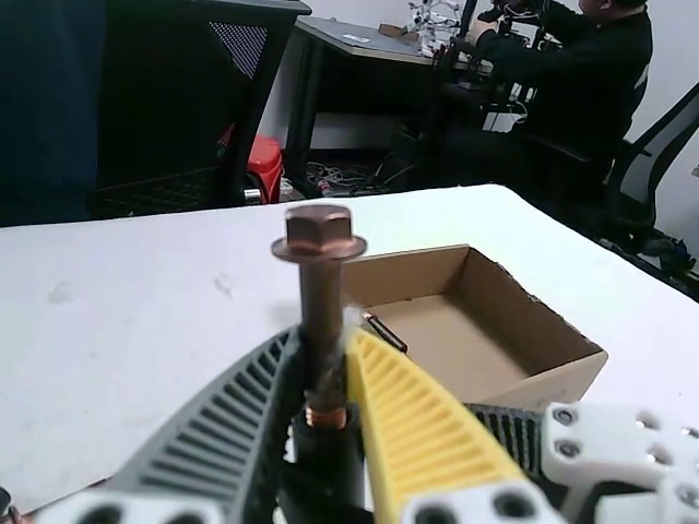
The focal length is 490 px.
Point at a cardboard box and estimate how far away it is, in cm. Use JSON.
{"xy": [547, 319], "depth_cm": 35.4}
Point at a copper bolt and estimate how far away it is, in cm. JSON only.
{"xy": [318, 252], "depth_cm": 10.9}
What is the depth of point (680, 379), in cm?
41.2
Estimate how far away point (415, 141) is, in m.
1.991
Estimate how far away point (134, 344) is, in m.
0.299
